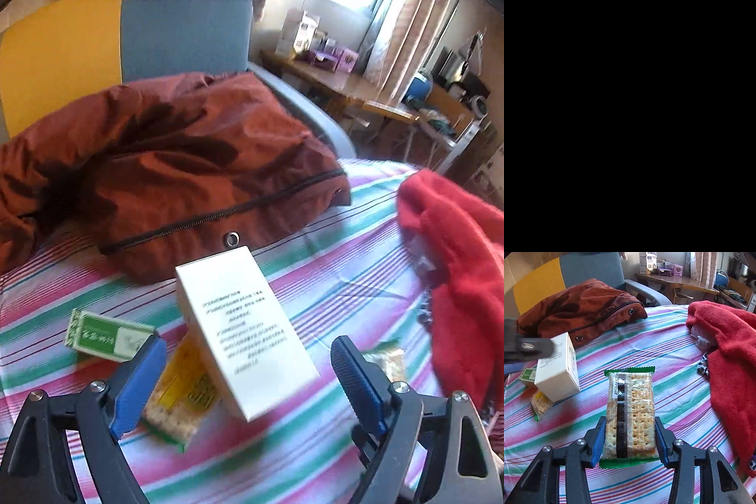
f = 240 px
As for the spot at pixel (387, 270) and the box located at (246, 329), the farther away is the spot at pixel (387, 270).
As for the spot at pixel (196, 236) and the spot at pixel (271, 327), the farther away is the spot at pixel (196, 236).
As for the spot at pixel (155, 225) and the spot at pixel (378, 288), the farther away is the spot at pixel (378, 288).
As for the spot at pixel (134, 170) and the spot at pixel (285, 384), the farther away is the spot at pixel (134, 170).
